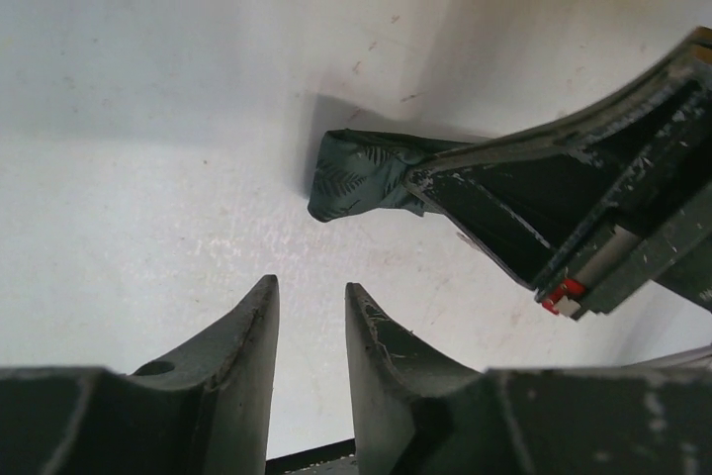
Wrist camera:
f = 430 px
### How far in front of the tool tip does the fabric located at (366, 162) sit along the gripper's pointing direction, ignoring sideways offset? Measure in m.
0.068 m

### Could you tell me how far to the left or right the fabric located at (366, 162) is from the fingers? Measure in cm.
Right 2.6 cm

